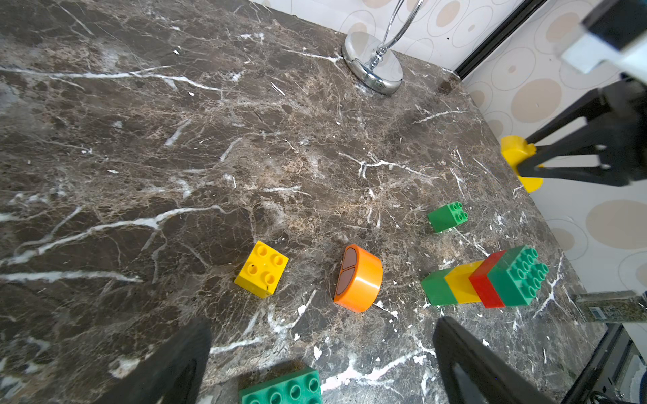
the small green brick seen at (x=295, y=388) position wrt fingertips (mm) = 20 left, 119 down, 37 forward
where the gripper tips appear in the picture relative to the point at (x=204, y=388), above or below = above
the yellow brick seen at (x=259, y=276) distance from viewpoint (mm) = 185
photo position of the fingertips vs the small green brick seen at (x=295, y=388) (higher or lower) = higher
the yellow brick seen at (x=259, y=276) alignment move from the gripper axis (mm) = 50 left, 46 down
